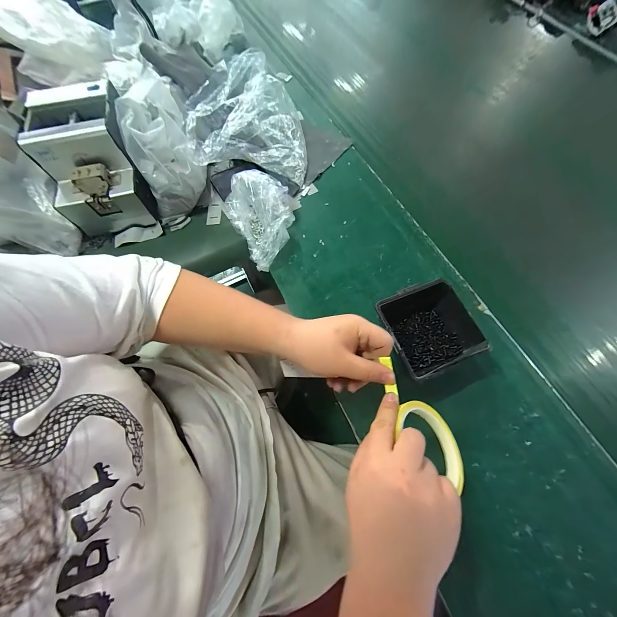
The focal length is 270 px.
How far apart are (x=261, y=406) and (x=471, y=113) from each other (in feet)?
4.021

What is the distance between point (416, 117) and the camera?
113.4cm

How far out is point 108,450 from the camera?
220 millimetres

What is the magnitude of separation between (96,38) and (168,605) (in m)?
0.893

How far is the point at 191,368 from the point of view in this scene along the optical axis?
18.80 inches

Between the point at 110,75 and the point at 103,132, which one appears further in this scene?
the point at 110,75

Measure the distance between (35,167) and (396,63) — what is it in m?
1.281

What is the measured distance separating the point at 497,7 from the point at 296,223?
1109 millimetres

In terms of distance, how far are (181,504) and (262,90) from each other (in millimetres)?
657

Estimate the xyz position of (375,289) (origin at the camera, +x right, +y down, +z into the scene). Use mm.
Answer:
(113, -32, 457)

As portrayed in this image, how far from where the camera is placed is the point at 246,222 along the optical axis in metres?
0.488

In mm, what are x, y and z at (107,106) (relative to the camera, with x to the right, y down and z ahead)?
(-316, -318, 424)

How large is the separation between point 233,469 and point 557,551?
0.408 m

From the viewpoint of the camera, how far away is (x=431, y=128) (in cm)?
110.3

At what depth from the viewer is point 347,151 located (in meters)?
0.582

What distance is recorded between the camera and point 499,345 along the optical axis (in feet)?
1.356

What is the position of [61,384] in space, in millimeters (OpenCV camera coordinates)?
(-191, 59, 209)

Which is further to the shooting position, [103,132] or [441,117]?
[441,117]

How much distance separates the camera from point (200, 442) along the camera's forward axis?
0.334 meters

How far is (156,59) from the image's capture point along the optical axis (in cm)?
50.8

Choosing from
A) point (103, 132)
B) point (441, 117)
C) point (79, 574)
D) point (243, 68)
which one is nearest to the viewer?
point (79, 574)

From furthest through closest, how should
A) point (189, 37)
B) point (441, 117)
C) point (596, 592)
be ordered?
1. point (441, 117)
2. point (189, 37)
3. point (596, 592)

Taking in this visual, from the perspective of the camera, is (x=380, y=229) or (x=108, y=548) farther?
(x=380, y=229)
